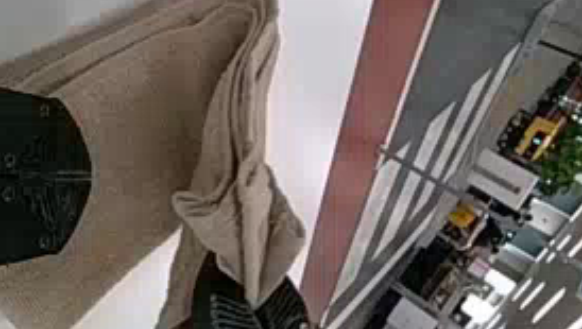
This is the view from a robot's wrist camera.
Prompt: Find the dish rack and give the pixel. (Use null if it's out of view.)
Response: null

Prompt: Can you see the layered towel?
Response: Yes.

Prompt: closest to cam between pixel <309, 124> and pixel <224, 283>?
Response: Pixel <224, 283> is the nearer one.

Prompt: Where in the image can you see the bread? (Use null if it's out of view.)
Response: null

